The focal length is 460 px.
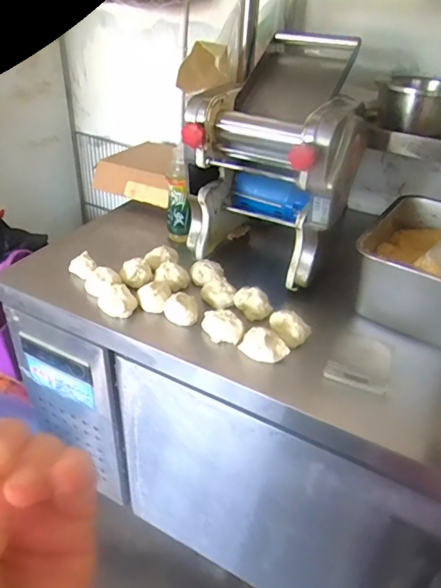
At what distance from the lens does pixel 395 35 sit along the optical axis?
110.0 centimetres

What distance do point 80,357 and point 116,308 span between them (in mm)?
170

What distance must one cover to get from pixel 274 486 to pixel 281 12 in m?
1.058

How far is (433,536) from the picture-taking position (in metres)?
0.743

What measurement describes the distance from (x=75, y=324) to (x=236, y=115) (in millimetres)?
507

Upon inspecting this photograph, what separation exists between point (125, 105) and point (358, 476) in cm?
134.2

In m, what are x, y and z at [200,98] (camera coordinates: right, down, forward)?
(-0.038, -0.358, 0.851)

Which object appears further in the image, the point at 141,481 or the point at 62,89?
the point at 62,89

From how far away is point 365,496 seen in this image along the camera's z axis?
2.502 ft

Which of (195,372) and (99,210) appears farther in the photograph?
(99,210)

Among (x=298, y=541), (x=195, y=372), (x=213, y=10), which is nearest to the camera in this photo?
(x=195, y=372)

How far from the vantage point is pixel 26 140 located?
4.971ft

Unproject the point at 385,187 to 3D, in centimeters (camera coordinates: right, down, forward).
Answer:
(46.0, -29.8, 129.7)

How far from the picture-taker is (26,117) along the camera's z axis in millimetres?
1478

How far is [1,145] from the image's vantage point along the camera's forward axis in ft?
4.776

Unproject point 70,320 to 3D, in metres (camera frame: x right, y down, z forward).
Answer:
(-0.293, 0.051, 0.907)

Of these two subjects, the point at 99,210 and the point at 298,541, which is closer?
the point at 298,541

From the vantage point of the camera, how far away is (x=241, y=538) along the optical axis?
3.307ft

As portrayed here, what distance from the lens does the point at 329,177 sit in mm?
800

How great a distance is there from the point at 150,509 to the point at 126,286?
0.586 m

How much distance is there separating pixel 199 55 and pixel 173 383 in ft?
2.005

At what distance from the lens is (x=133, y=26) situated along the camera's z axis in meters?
1.427

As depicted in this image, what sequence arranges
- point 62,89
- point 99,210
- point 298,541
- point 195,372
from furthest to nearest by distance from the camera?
1. point 99,210
2. point 62,89
3. point 298,541
4. point 195,372
